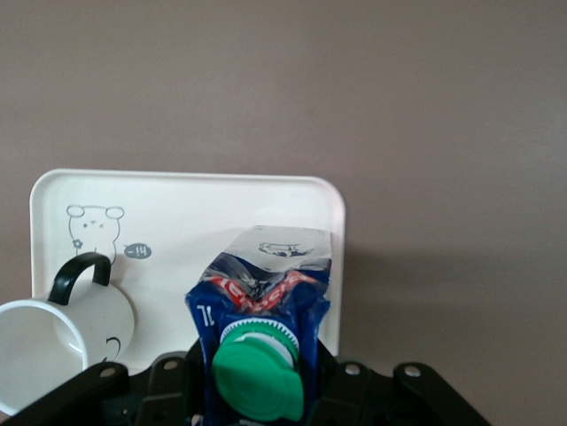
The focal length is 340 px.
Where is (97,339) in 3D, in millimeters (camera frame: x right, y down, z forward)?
(-152, 100, 273)

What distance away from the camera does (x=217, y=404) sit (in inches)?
4.67

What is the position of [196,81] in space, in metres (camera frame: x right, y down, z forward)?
(-0.086, -0.127, 0.326)

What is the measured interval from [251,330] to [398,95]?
277 millimetres

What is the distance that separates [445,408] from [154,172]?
0.307m

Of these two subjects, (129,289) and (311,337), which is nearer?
(311,337)

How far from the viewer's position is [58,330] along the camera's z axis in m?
0.332

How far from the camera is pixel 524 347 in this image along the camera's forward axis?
329 millimetres

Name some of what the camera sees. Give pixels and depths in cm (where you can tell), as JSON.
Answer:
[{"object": "carton", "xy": [266, 288], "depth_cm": 13.8}, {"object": "white cup", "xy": [75, 337]}, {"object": "green cap", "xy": [257, 377], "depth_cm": 11.2}]

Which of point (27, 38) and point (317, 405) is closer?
point (317, 405)

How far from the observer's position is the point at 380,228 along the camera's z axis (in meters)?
0.328

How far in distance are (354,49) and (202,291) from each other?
0.279m

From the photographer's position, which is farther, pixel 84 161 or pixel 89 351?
pixel 84 161

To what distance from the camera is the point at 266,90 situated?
324mm

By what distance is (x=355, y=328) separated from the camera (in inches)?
13.23

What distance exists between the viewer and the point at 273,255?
20.6 centimetres

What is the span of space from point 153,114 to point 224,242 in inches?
5.56

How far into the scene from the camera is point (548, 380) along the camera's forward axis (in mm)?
330
